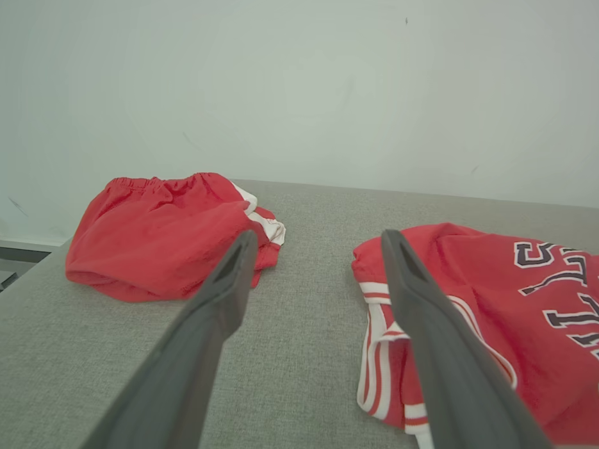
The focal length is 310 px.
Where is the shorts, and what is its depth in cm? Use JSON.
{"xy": [155, 234], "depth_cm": 27.8}
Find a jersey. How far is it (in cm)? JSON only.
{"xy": [578, 308], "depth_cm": 20.7}
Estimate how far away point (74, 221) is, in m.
0.72
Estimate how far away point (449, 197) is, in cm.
46.3
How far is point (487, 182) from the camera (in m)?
0.63
